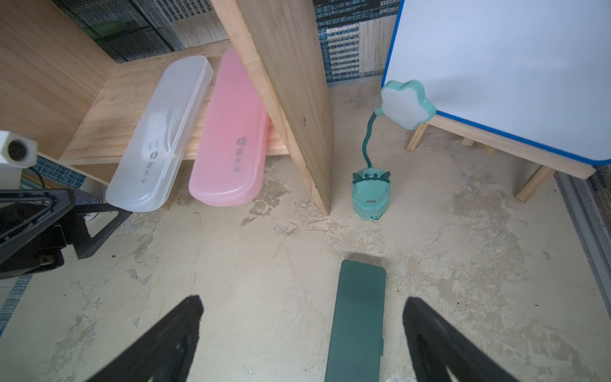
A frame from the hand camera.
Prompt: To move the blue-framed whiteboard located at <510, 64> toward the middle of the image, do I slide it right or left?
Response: left

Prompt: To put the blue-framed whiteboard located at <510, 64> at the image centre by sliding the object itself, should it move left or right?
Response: left

